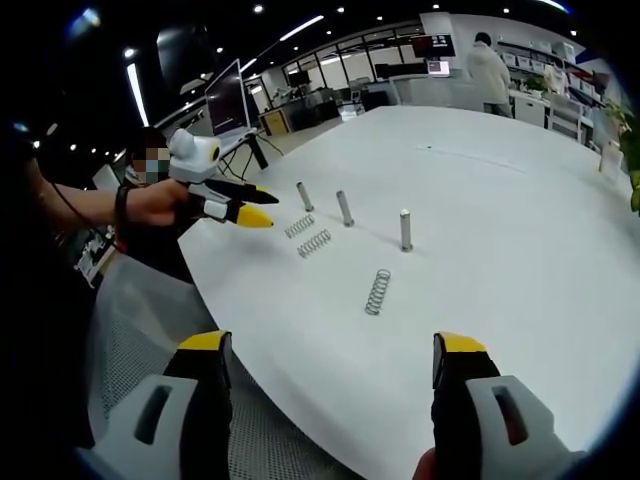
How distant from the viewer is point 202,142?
23.6 cm

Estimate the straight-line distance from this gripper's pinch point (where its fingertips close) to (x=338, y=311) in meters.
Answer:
0.106

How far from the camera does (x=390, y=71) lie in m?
3.656

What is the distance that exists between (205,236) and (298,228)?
0.277 m

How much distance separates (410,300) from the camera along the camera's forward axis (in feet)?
0.696

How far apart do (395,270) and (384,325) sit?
7.3 cm

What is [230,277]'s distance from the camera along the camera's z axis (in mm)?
327

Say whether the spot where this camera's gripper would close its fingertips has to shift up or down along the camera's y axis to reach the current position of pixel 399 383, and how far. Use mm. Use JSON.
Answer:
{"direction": "down", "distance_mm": 64}

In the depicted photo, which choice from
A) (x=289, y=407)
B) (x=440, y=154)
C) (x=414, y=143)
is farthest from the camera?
(x=414, y=143)

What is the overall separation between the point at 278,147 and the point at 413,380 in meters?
4.319

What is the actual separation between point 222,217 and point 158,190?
12.1 cm

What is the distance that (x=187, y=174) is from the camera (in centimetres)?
23.7

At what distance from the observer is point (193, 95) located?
12.833 ft

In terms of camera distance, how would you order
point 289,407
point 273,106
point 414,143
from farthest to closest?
point 273,106 → point 414,143 → point 289,407

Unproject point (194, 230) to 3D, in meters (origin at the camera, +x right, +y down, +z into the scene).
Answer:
(-0.386, -0.040, 0.522)

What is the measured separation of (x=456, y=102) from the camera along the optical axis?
0.873 m

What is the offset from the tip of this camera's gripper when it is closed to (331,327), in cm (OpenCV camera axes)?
(-0.1, 2.8, 9.3)

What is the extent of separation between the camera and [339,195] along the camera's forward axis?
0.962 ft

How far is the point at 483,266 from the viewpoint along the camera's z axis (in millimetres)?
206

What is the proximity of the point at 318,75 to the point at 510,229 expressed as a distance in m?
6.364

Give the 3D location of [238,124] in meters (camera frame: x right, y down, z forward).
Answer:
(-0.283, -0.378, 0.545)

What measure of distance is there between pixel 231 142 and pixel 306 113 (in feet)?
16.048

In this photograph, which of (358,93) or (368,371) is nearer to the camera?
(368,371)

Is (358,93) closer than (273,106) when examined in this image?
Yes

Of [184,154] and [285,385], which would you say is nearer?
[285,385]

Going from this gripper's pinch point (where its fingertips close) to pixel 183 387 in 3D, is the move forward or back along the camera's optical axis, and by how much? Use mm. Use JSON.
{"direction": "back", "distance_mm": 75}

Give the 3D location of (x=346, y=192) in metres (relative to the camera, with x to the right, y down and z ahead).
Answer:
(0.035, -0.102, 0.405)
